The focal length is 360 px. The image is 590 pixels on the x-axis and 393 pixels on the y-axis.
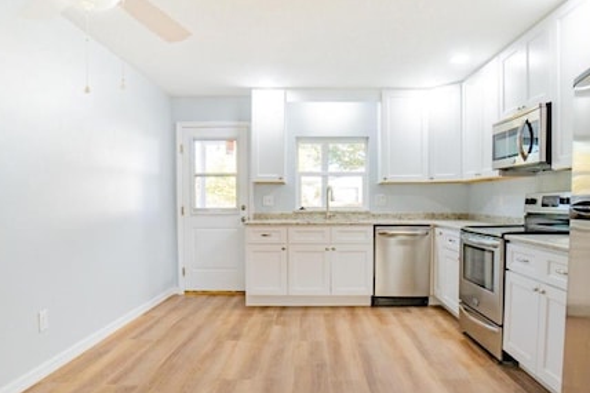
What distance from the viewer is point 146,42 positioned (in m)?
3.17

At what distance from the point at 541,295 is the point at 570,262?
2.01 feet

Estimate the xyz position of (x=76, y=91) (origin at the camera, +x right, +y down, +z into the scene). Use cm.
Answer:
(-159, -75, 284)

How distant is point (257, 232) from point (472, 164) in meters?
2.33

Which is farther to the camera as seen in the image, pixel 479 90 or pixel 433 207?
pixel 433 207

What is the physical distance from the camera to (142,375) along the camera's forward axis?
7.71ft

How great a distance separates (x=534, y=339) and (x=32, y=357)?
3.05 meters

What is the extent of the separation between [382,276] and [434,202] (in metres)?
1.27

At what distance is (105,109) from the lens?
324cm

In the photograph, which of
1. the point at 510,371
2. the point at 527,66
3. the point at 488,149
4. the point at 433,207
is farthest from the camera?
the point at 433,207

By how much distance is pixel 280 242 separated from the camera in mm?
3953

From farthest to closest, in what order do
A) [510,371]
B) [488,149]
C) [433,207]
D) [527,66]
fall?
[433,207] > [488,149] > [527,66] > [510,371]

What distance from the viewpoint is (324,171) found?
15.3 ft

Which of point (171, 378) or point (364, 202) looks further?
point (364, 202)

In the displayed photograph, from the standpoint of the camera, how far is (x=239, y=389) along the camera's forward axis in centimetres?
214

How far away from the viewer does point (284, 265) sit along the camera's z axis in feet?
12.9

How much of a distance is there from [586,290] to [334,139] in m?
3.54

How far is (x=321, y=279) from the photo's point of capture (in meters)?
3.90

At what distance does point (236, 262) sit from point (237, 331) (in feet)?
4.92

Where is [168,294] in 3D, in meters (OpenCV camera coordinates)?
(-1.51, 1.20, 4.43)

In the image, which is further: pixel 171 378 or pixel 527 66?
pixel 527 66

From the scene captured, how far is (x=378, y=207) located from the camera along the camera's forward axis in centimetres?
454

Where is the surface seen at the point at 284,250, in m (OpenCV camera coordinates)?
(-0.10, 0.60, 3.95)
